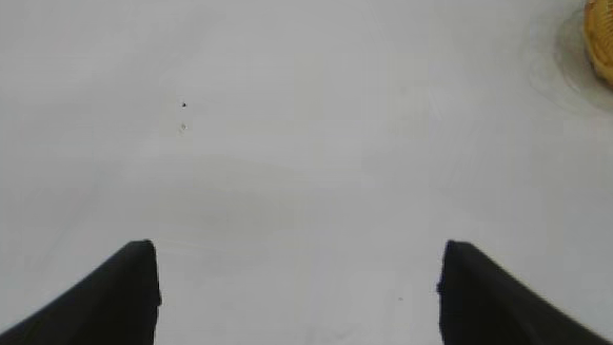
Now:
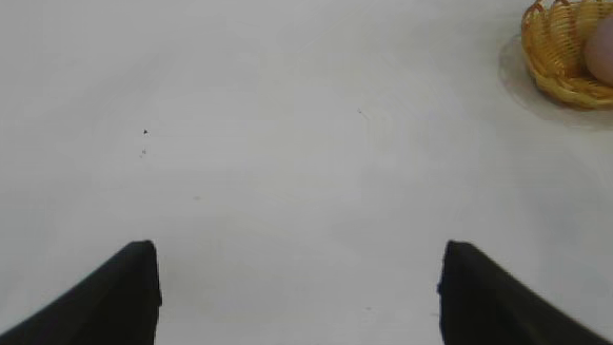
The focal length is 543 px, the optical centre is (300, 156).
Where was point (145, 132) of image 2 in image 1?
[184, 105]
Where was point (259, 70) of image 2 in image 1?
[300, 39]
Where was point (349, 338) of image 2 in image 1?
[375, 328]
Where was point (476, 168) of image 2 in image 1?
[519, 159]
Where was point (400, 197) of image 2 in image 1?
[437, 187]
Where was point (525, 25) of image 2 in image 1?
[589, 5]
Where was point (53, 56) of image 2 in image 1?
[91, 16]
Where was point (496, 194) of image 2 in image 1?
[538, 189]
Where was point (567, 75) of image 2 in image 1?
out of view
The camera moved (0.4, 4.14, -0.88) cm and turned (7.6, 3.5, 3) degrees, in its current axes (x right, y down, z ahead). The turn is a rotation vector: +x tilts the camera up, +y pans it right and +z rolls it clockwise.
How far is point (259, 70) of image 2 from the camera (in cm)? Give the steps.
Match in image 1: (300, 39)
Lens distortion: small
Without the rotation = (300, 39) rotated by (-7.6, -3.5, -3) degrees = (263, 114)
Shift in y = 114 - 70 = 44 px
Pixels from centre = 114 - 156 = -42 px
Depth = (focal length * move down - pixels from centre * move ahead) / shift = (543 * 4.14 - (-42) * (-0.88)) / 44 = (2248.02 - 36.96) / 44 = 2211.06 / 44 = 50.3 cm
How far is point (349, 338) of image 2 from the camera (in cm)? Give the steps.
Match in image 1: (375, 328)
Lens distortion: small
Without the rotation = (375, 328) rotated by (-7.6, -3.5, -3) degrees = (356, 406)
Shift in y = 406 - 338 = 68 px
Pixels from centre = 406 - 156 = 250 px
Depth = (focal length * move down - pixels from centre * move ahead) / shift = (543 * 4.14 - 250 * (-0.88)) / 68 = (2248.02 - (-220)) / 68 = 2468.02 / 68 = 36.3 cm
